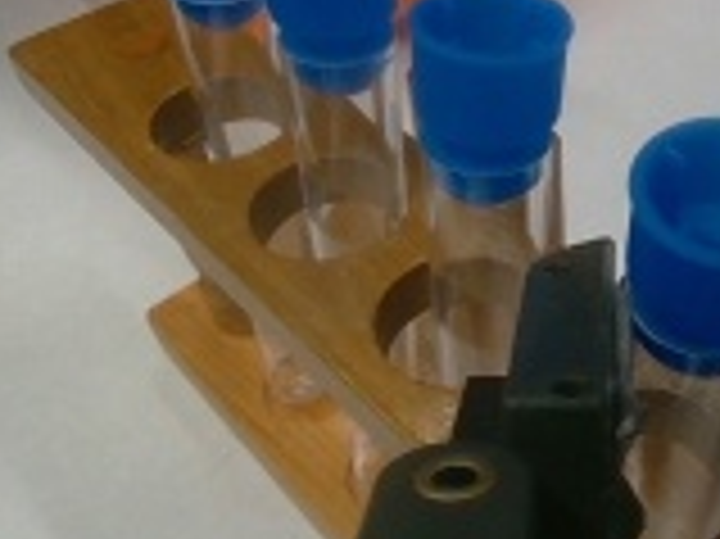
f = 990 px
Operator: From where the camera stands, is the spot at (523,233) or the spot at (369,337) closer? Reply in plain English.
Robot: Of the spot at (523,233) and the spot at (369,337), the lower depth value goes to the spot at (523,233).
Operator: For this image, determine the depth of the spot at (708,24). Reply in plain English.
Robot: In camera coordinates, the spot at (708,24) has a depth of 30.3 cm.
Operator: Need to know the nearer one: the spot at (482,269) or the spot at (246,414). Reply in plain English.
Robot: Of the spot at (482,269) and the spot at (246,414), the camera is closer to the spot at (482,269).
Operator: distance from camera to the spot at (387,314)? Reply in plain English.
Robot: The camera is separated from the spot at (387,314) by 13.0 cm.
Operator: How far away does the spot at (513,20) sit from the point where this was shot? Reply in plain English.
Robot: The image puts the spot at (513,20) at a depth of 9.5 cm.
